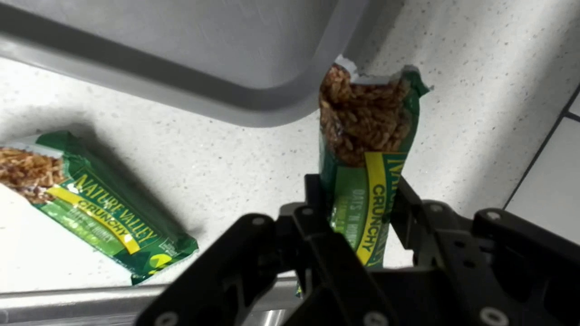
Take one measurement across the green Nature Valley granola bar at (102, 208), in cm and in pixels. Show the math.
True size ≈ 12.1 cm
Opposite edges: (12, 140), (173, 263)
Size in pixels = √((173 - 12)² + (263 - 140)²) = 203 px
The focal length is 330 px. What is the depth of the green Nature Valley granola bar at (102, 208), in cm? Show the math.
Distance from the camera = focal length × true size / size in pixels = 330 × 12.1 / 203 = 19.7 cm
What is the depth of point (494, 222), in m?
0.12
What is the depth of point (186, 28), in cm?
18.0
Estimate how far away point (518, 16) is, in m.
0.24
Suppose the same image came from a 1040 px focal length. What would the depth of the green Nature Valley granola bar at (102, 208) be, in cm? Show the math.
Distance from the camera = focal length × true size / size in pixels = 1040 × 12.1 / 203 = 62.0 cm
